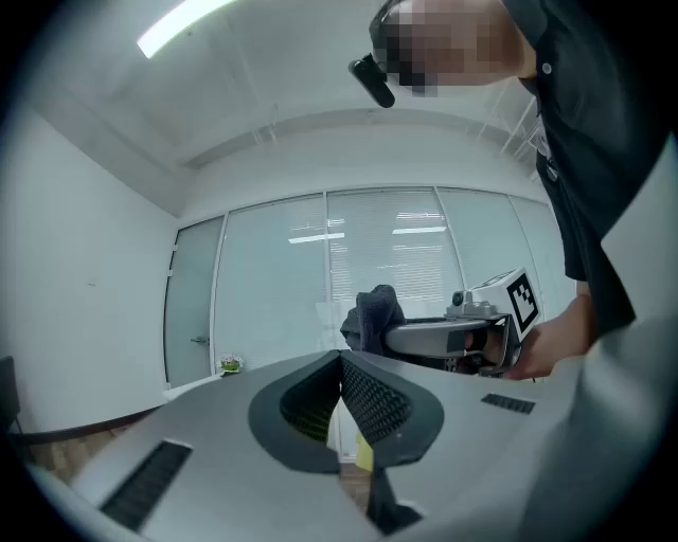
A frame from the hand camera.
[request] How far would I have to move to get from the surface at 353,168 to the surface at 283,246 in a straight line (feet)?
[reply] Approximately 3.4 feet
[request] The surface at 283,246 or the surface at 438,286, which one's closer?
[reply] The surface at 438,286
[request] Determine the distance from the surface at 438,286 to the surface at 452,152. Use feet.
[reply] Approximately 5.4 feet
